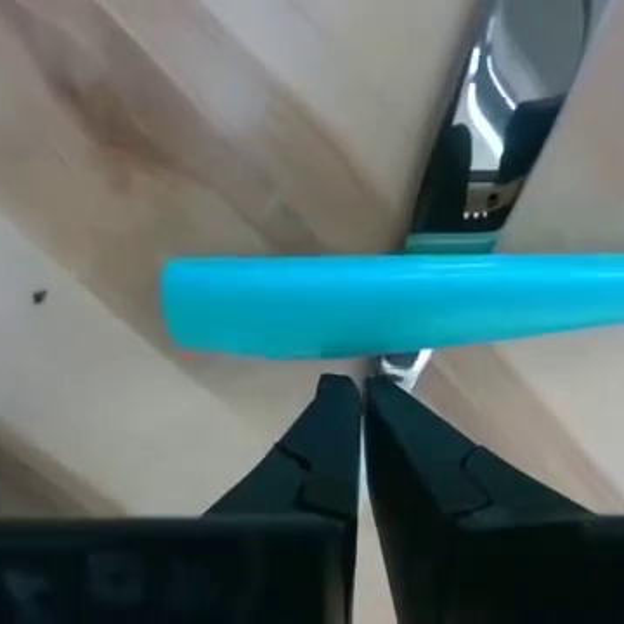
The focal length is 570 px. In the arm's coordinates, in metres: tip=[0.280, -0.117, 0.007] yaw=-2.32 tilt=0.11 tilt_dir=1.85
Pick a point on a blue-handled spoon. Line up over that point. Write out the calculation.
Blue-handled spoon: pixel (460, 305)
Spot straight below the gripper: (371, 370)
Gap right in the image ≈ 0.014 m
Gap up in the image ≈ 0.023 m
Image right, in the arm's axes = (cos(yaw), sin(yaw)) = (cos(-2.32), sin(-2.32)) = (-0.681, -0.732)
Image up, in the arm's axes = (-sin(yaw), cos(yaw)) = (0.732, -0.681)
Move = gap right × image right + gap up × image up = 0.014 × (-0.681, -0.732) + 0.023 × (0.732, -0.681) = (0.007, -0.026) m
Goal = tip + move = (0.280, -0.117) + (0.007, -0.026) = (0.287, -0.143) m
Distance to move = √(0.007² + (-0.026)²) = 0.027 m
Lined up before moving (within 0.02 m)? 0.027 ≥ 0.02, so no
